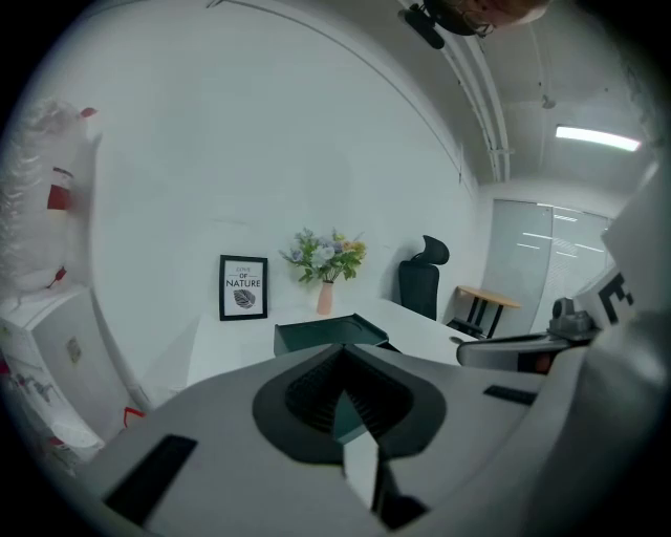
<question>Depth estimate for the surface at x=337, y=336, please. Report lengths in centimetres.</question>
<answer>around 35.6cm</answer>
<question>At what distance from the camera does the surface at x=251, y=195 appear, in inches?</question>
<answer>around 17.6in</answer>
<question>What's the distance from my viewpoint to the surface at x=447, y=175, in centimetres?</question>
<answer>around 122.7cm</answer>
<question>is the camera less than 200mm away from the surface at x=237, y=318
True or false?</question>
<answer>false</answer>
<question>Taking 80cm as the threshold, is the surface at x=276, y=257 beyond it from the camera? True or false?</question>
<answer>false</answer>
